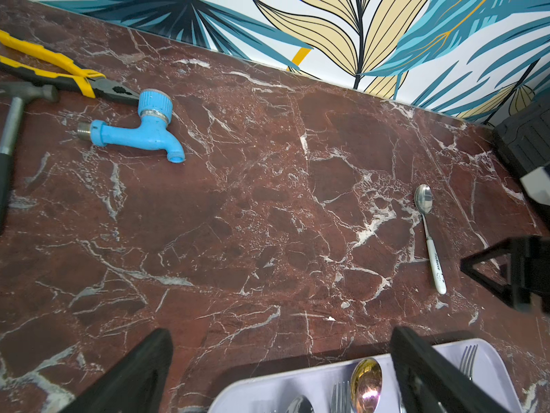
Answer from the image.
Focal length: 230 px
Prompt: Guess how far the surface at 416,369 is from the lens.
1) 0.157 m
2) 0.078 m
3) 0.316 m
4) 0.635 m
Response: 2) 0.078 m

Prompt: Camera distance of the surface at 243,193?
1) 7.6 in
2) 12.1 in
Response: 2) 12.1 in

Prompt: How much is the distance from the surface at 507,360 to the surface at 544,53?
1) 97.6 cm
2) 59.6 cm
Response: 2) 59.6 cm

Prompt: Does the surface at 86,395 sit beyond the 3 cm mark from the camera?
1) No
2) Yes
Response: 2) Yes

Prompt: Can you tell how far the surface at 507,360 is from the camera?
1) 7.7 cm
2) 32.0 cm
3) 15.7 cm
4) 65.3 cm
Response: 2) 32.0 cm

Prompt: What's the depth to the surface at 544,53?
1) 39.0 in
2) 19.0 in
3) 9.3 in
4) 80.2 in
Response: 2) 19.0 in

